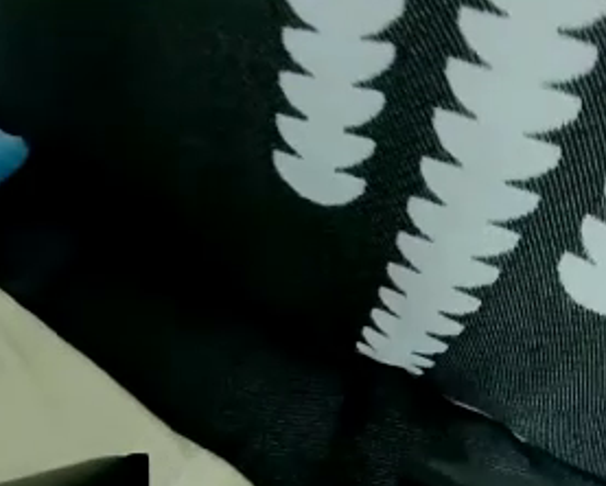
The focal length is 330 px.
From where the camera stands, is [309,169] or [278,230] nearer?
[309,169]

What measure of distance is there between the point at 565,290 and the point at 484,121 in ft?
0.252

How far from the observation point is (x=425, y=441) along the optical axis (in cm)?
17.5

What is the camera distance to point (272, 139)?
157mm

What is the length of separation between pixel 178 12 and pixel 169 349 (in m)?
0.209

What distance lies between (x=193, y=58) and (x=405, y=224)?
0.131 meters

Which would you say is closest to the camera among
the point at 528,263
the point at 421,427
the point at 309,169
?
the point at 528,263

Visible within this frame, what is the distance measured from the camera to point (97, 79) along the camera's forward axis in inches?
7.48

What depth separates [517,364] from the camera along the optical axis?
149mm

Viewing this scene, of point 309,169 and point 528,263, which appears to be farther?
point 309,169

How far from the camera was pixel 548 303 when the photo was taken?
0.419 feet

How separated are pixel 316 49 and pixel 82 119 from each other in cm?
19.2

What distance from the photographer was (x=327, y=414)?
7.41 inches

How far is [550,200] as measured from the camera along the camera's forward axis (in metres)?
0.112

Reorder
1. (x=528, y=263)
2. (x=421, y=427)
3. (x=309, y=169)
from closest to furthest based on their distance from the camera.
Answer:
(x=528, y=263) → (x=309, y=169) → (x=421, y=427)

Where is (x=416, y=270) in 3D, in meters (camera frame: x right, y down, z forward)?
(0.054, 0.012, 0.154)

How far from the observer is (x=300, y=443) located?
0.176 meters

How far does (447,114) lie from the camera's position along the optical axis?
118 millimetres

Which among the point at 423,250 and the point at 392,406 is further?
the point at 392,406

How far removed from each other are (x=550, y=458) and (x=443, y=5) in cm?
24.7

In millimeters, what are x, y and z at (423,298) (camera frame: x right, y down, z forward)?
(60, 27, 161)

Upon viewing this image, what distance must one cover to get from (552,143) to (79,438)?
0.246 m

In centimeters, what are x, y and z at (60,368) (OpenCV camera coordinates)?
(-14.1, 7.0, 15.3)
